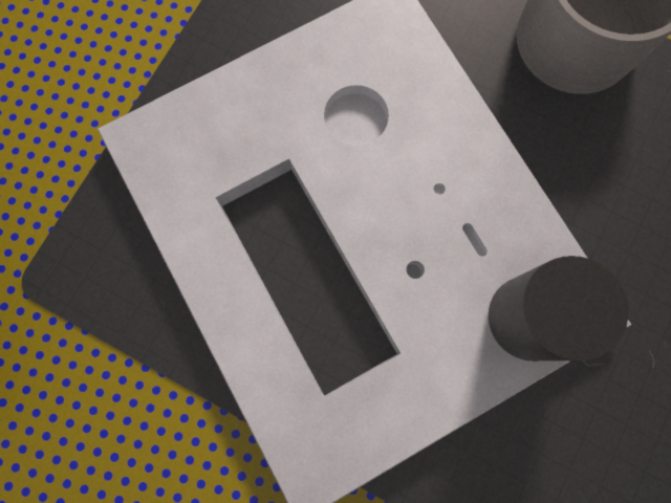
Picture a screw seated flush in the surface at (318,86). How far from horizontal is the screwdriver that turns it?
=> ~90 deg
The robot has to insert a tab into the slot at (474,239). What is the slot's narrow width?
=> ~5 millimeters
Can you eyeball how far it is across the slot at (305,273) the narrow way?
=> ~42 millimeters
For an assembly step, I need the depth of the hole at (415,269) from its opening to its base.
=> ~11 millimeters
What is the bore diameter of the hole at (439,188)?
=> ~6 millimeters
